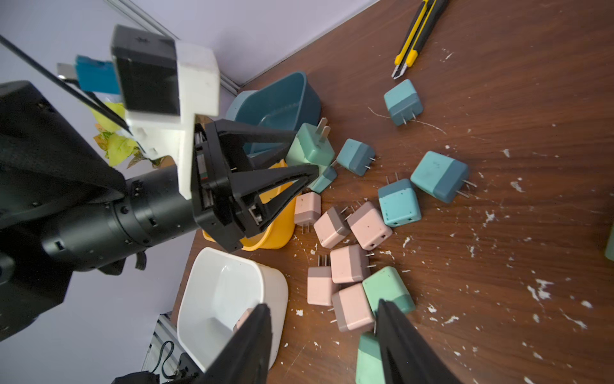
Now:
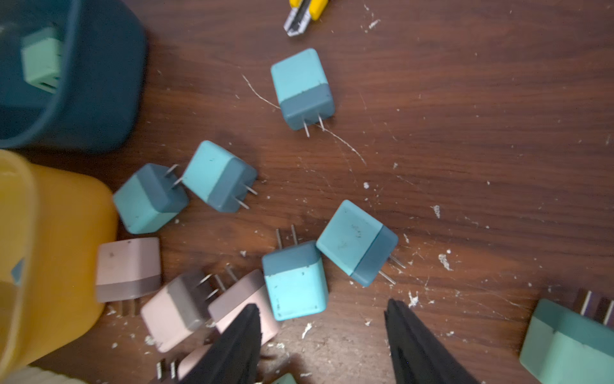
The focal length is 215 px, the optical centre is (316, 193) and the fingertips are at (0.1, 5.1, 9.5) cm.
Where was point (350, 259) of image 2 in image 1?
[432, 181]
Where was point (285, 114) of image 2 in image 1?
[392, 116]
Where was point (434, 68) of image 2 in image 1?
[497, 65]
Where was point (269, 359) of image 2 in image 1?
[379, 260]
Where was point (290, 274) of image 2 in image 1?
[394, 195]
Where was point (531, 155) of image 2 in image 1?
[596, 97]
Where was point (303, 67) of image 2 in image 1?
[402, 88]
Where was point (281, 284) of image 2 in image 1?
[388, 201]
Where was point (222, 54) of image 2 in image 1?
[357, 100]
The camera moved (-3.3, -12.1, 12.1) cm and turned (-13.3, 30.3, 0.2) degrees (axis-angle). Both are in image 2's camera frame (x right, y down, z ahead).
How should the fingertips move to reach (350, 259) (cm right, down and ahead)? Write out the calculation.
Same point in image 1: (432, 181)
Lens distortion: small
With the camera's turn undone = (432, 181) rotated by (13.3, -30.3, -0.2) degrees = (310, 133)
Disparity in y = 133 - 259 = -126 px
Pixels from centre = 133 - 193 = -60 px
Depth = (focal length × move down - pixels from centre × move ahead) / disparity = (215 × (-12.1) - (-60) × 12.1) / (-126) = (-2601.5 - (-726)) / (-126) = -1875.5 / (-126) = 14.9 cm
Right of the camera ≈ 2.4 cm
Down from the camera ≈ 4.2 cm
Offset = (right, down, depth) - fingertips = (2.4, 4.2, 14.9) - (0.1, 5.1, 9.5) = (2.3, -0.9, 5.4) cm
Between the fingers? no
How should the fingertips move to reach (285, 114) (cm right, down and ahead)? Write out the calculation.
Same point in image 1: (392, 116)
Lens distortion: small, but non-square pixels can throw off triangulation
Depth by eye ≈ 18.0 cm
Right of the camera ≈ -2.6 cm
Down from the camera ≈ -6.2 cm
Offset = (right, down, depth) - fingertips = (-2.6, -6.2, 18.0) - (0.1, 5.1, 9.5) = (-2.7, -11.3, 8.5) cm
Between the fingers? no
